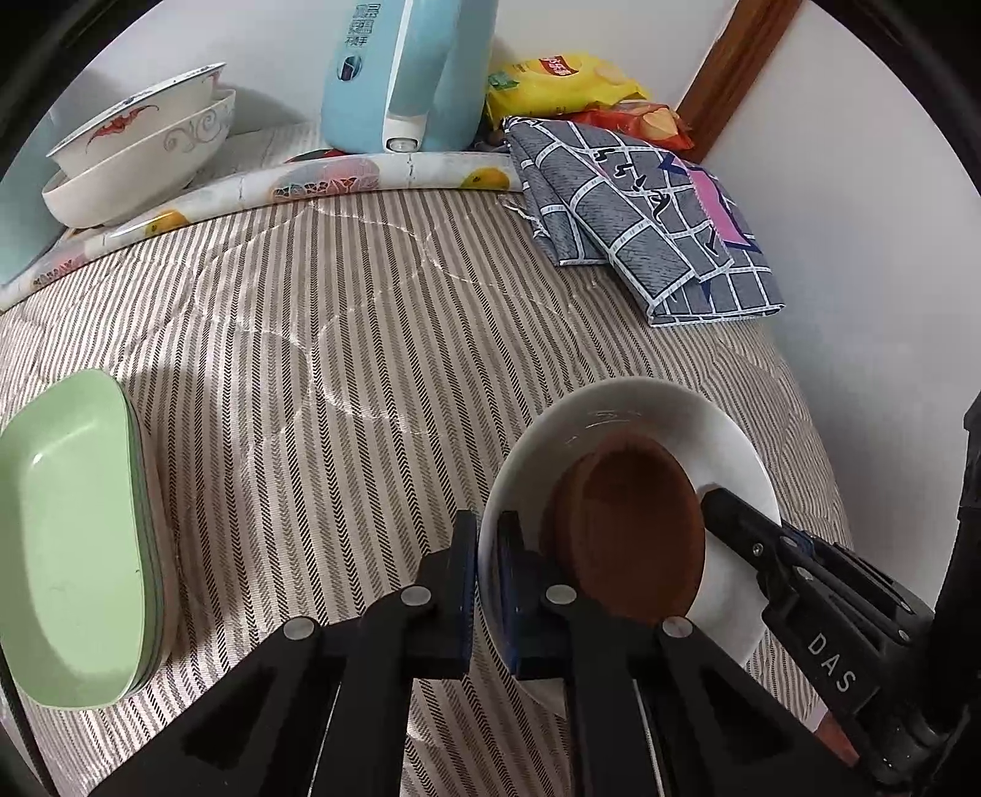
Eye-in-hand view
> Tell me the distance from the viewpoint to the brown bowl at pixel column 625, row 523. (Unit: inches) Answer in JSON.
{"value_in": 4.8}
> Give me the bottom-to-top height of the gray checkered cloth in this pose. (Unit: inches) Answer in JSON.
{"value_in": 2.9}
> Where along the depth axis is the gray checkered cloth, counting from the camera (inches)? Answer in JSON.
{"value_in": 10.0}
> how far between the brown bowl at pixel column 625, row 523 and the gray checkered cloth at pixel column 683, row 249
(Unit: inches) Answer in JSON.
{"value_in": 9.8}
